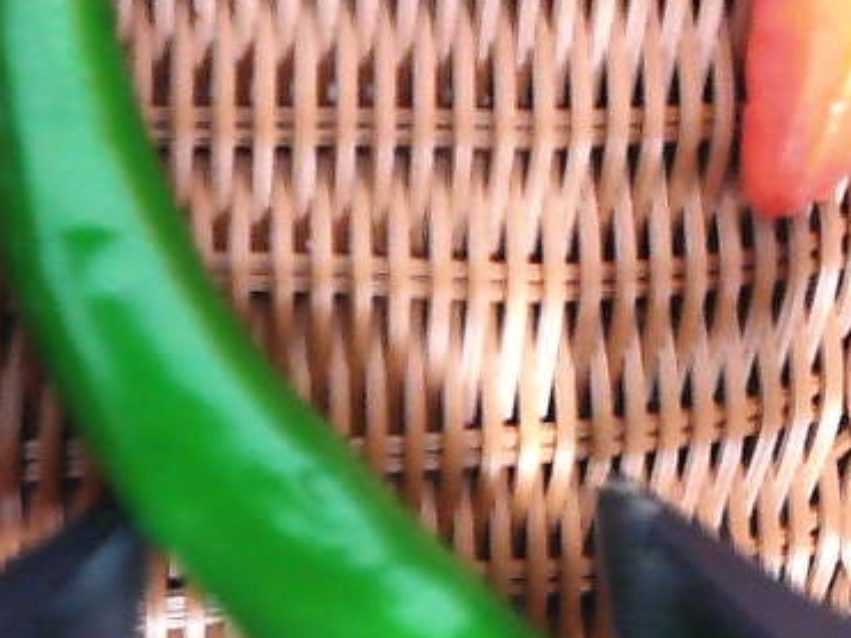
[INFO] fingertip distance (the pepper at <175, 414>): 35 millimetres
